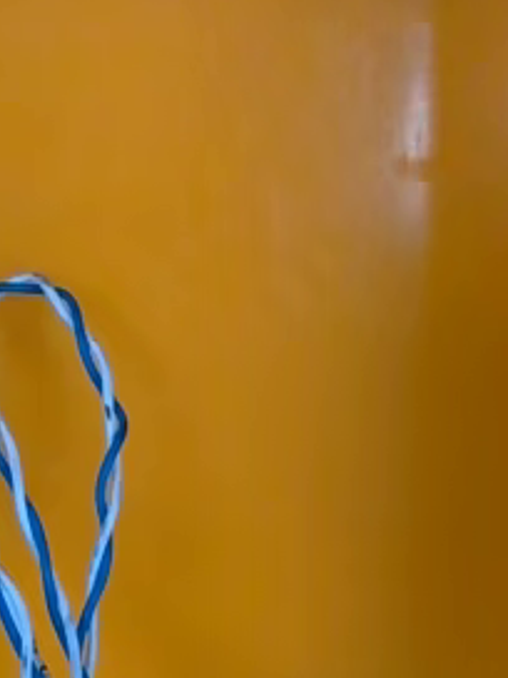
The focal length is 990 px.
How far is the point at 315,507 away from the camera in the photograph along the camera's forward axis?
126mm

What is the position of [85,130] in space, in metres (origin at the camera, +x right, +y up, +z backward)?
(-0.020, 0.024, -0.118)

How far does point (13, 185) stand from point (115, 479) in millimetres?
37

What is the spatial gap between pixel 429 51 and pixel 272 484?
0.180 feet

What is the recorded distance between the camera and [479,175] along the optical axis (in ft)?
0.42

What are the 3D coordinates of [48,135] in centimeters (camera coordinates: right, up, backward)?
(-2.4, 2.3, -11.7)

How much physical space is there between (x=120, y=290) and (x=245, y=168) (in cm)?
2.1

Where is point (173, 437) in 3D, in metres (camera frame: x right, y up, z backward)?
(-0.010, -0.012, -0.122)

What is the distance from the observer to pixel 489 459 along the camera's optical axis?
13.1 cm

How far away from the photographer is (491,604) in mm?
132

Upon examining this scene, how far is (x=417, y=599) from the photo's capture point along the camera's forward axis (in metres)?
0.13

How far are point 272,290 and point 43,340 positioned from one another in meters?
0.03

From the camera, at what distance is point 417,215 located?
12.7 cm

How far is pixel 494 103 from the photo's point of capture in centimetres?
12.9

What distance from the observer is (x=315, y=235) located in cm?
12.5

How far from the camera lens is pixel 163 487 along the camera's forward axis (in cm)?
12.2

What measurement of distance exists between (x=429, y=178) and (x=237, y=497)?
0.148 ft
